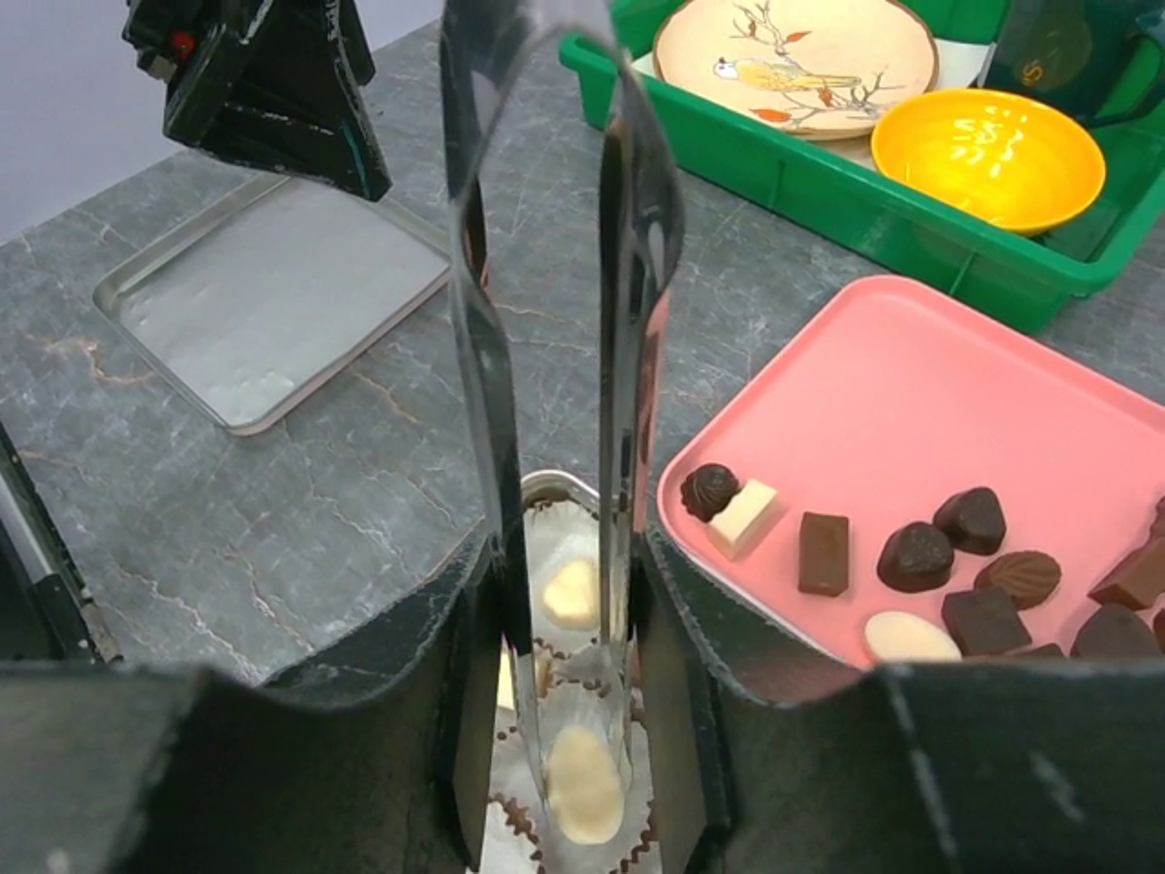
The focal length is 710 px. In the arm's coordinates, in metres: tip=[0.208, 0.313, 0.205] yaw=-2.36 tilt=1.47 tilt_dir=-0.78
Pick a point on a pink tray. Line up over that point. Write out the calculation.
Pink tray: pixel (903, 401)
Spot straight below the gripper: (570, 537)
Offset right in the picture ≈ 0.164 m
Offset up in the picture ≈ 0.165 m
Picture right, in the arm's axes = (cos(yaw), sin(yaw)) = (cos(-2.36), sin(-2.36)) = (-0.710, -0.704)
Picture up, in the arm's axes = (-sin(yaw), cos(yaw)) = (0.704, -0.710)
Move = offset right × picture right + offset up × picture up = 0.164 × (-0.710, -0.704) + 0.165 × (0.704, -0.710) = (0.000, -0.233) m
New position = tip + move = (0.208, 0.313) + (0.000, -0.233) = (0.208, 0.080) m
Distance to move = √(0.000² + (-0.233)²) = 0.233 m
Lined up before moving (within 0.02 m)? 0.233 ≥ 0.02, so no
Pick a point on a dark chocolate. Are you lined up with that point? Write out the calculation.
Dark chocolate: pixel (916, 559)
Spot straight below the gripper: (570, 537)
Offset right in the picture ≈ 0.142 m
Offset up in the picture ≈ 0.068 m, ignoring height (the point only appears below the landing spot because of the viewpoint)
Picture right, in the arm's axes = (cos(yaw), sin(yaw)) = (cos(-2.36), sin(-2.36)) = (-0.710, -0.704)
Picture up, in the arm's axes = (-sin(yaw), cos(yaw)) = (0.704, -0.710)
Move = offset right × picture right + offset up × picture up = 0.142 × (-0.710, -0.704) + 0.068 × (0.704, -0.710) = (-0.053, -0.148) m
New position = tip + move = (0.208, 0.313) + (-0.053, -0.148) = (0.155, 0.165) m
Distance to move = √((-0.053)² + (-0.148)²) = 0.157 m
Lined up (within 0.02 m)? 0.157 ≥ 0.02, so no
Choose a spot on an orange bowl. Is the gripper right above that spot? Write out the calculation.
Orange bowl: pixel (996, 155)
Spot straight below the gripper: (570, 537)
Offset right in the picture ≈ 0.247 m
Offset up in the picture ≈ 0.317 m
Picture right, in the arm's axes = (cos(yaw), sin(yaw)) = (cos(-2.36), sin(-2.36)) = (-0.710, -0.704)
Picture up, in the arm's axes = (-sin(yaw), cos(yaw)) = (0.704, -0.710)
Move = offset right × picture right + offset up × picture up = 0.247 × (-0.710, -0.704) + 0.317 × (0.704, -0.710) = (0.048, -0.399) m
New position = tip + move = (0.208, 0.313) + (0.048, -0.399) = (0.256, -0.086) m
Distance to move = √(0.048² + (-0.399)²) = 0.402 m
Lined up (within 0.02 m)? 0.402 ≥ 0.02, so no
